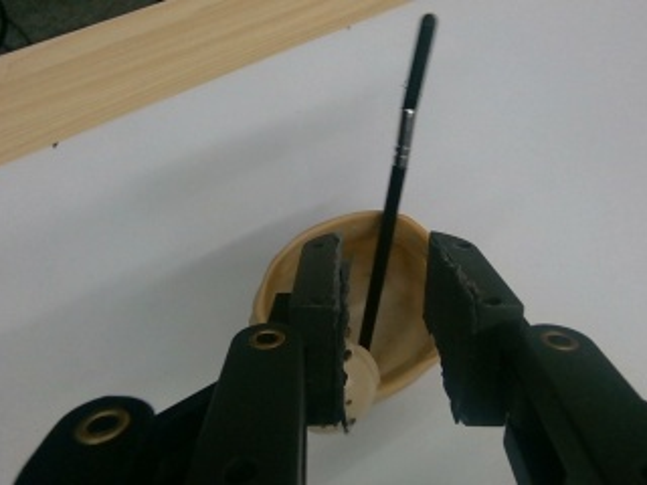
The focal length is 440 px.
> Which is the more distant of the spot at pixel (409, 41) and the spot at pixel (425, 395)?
the spot at pixel (409, 41)
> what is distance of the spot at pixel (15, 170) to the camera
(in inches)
10 inches
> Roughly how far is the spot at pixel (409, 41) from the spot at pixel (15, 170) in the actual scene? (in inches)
10 inches
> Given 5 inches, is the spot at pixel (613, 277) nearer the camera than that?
no
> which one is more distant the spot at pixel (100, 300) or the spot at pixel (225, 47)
the spot at pixel (225, 47)
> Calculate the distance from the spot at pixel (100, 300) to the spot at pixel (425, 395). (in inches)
7 inches
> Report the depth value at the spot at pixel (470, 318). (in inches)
3 inches
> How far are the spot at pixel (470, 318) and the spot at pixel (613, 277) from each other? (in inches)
9 inches
